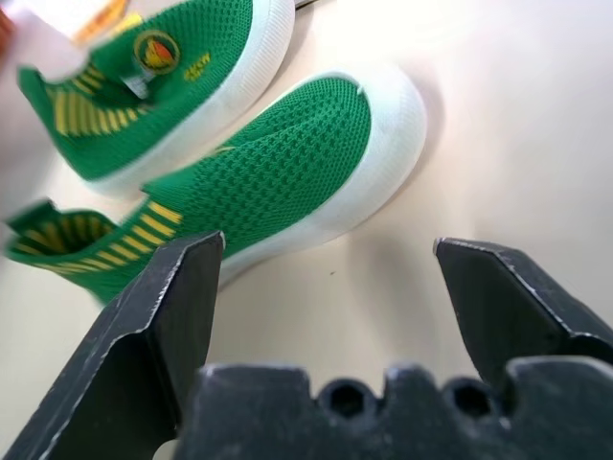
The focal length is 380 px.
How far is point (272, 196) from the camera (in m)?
0.135
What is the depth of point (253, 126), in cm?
16.0
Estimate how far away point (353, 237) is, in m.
0.144
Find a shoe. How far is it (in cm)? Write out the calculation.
Location: (156, 91)
Edges: (52, 140), (289, 43)
Span in the image = sqrt((289 - 52)^2 + (140 - 43)^2) = 256 px
Physical span ≈ 13.0 cm
Depth = focal length * physical span / span in the image = 380 * 13.0 / 256 = 19.3 cm
